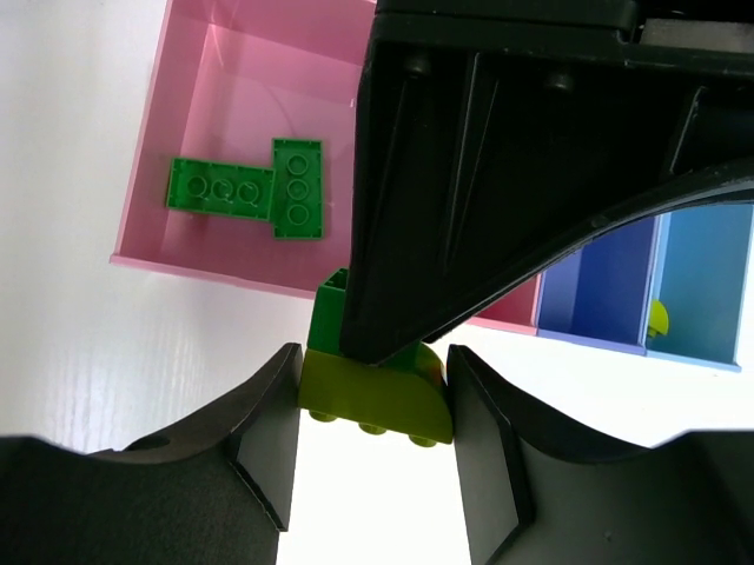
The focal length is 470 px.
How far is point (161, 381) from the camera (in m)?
0.285
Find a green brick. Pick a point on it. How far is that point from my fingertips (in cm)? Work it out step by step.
Where the fingertips would meet: pixel (376, 355), depth: about 14.9 cm
Green brick: pixel (205, 187), depth: about 27.6 cm
Ahead = object depth - fingertip depth = 27.6 - 14.9 = 12.7 cm
Right of the fingertips: about -10.5 cm
Down from the fingertips: about -8.2 cm
Straight-line distance = sqrt(ahead^2 + right^2 + down^2) = sqrt(12.7^2 + (-10.5)^2 + (-8.2)^2) = 18.4 cm
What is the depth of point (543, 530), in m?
0.064
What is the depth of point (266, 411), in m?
0.094
